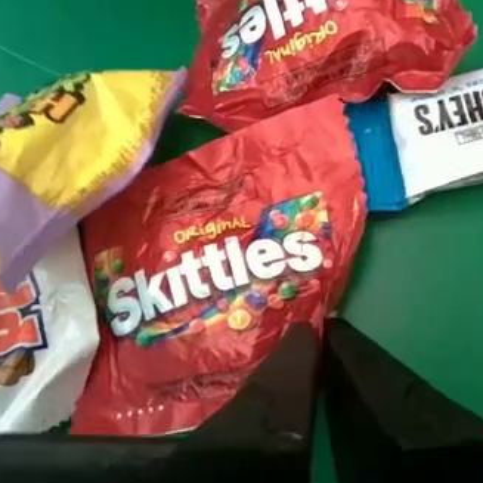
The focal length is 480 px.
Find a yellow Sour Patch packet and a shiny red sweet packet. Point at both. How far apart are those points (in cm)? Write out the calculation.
Yellow Sour Patch packet: pixel (9, 186), depth ≈ 10.2 cm
Shiny red sweet packet: pixel (291, 49), depth ≈ 11.7 cm
Offset in the image plane ≈ 7.1 cm
Depth offset = 11.7 - 10.2 = 1.5 cm
Straight-line distance = √(offset in the image plane² + depth offset²) = √(7.1² + 1.5²) = 7.3 cm
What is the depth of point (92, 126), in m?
0.119
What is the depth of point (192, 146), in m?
0.137
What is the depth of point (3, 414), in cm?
10.9
